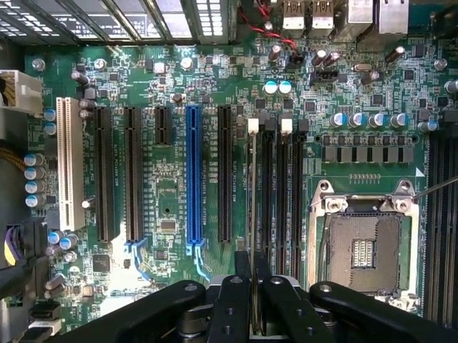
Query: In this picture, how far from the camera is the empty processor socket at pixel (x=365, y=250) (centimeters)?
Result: 19.3 cm
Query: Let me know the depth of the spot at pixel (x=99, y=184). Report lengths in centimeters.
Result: 18.3 cm
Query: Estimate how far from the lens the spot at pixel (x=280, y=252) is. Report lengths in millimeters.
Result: 192 mm
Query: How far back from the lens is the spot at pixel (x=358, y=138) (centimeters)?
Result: 18.9 cm
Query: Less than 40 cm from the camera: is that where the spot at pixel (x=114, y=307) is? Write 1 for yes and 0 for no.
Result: 1
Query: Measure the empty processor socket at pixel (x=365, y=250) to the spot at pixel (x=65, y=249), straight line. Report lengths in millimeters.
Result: 208 mm
